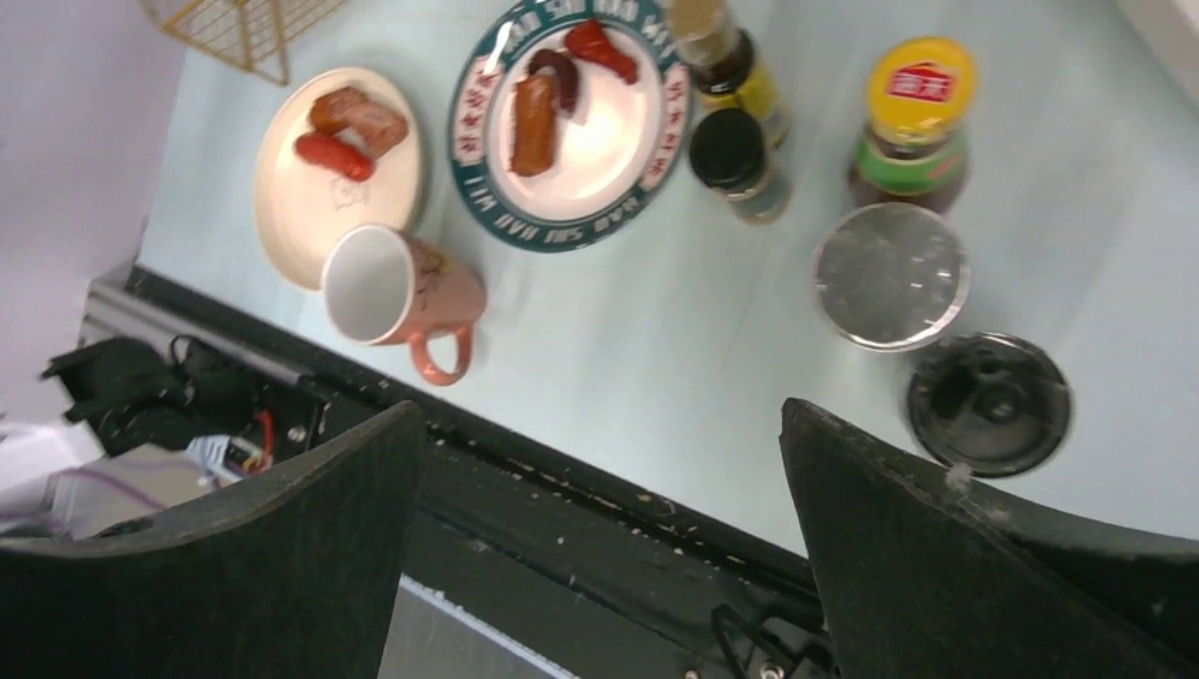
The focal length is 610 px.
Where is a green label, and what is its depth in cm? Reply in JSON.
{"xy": [905, 177], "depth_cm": 23.7}
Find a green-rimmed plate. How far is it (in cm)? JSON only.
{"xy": [556, 211], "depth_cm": 45.7}
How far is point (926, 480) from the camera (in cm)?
9.3
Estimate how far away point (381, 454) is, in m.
0.12
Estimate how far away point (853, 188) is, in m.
0.29
